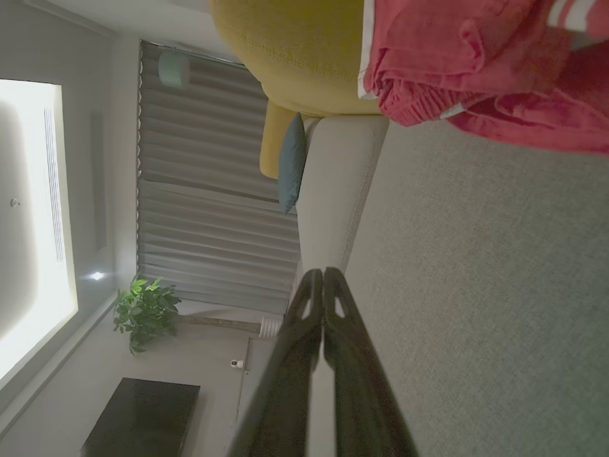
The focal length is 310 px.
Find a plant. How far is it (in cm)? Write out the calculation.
Position in the image: (146, 311)
Endpoints: (114, 328), (172, 296)
Apparent size = √((172 − 114)² + (328 − 296)²) = 66 px
Actual size ≈ 69.8 cm
Depth = focal length × actual size ÷ apparent size = 310 × 69.8 ÷ 66 = 327.8 cm
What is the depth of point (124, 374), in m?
3.010
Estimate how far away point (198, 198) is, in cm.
381.8
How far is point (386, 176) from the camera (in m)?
0.360
